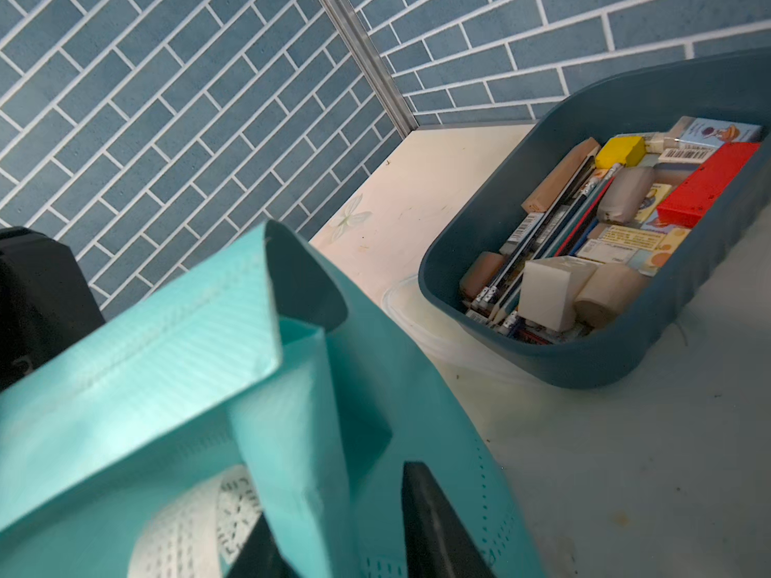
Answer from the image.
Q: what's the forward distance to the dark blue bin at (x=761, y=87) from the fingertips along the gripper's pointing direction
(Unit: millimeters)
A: The dark blue bin at (x=761, y=87): 209 millimeters.
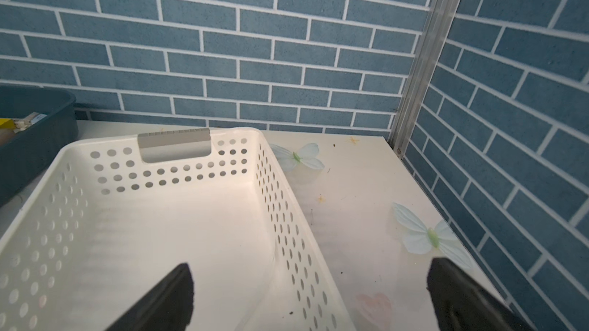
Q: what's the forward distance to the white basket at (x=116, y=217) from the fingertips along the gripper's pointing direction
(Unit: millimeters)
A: The white basket at (x=116, y=217): 156 millimeters.
